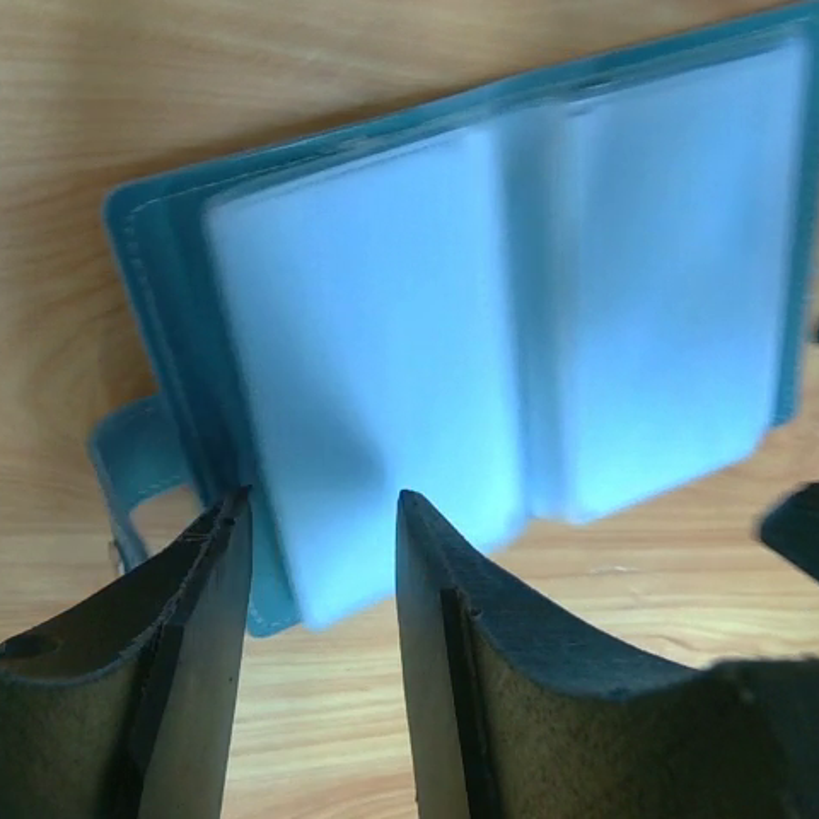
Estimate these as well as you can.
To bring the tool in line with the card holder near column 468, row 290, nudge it right.
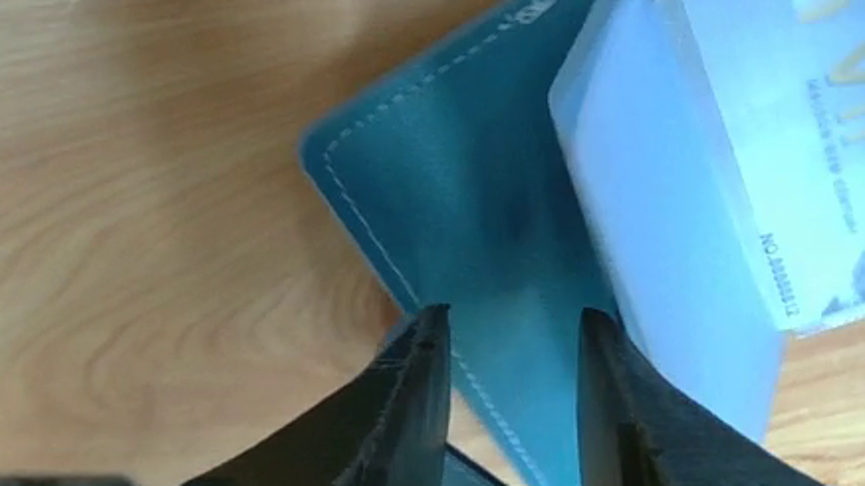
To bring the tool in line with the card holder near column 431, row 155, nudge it left.
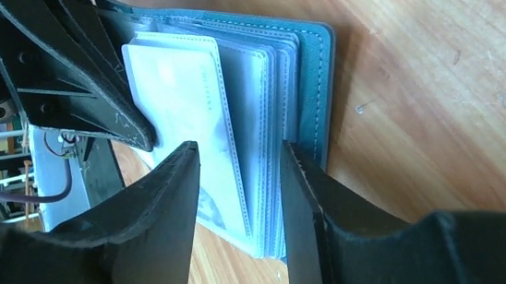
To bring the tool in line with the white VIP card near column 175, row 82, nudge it left.
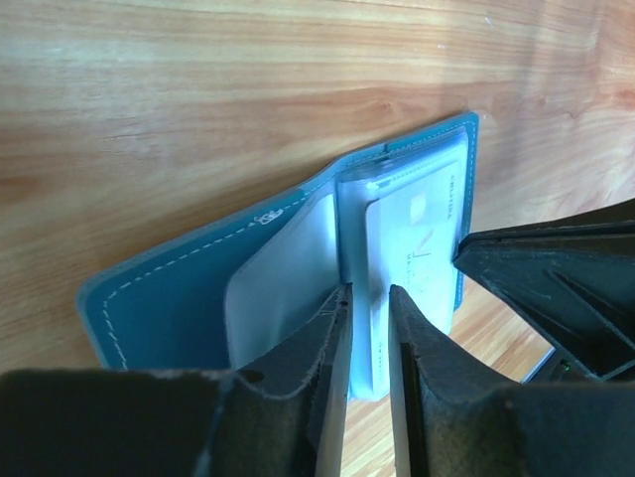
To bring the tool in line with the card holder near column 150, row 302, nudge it left.
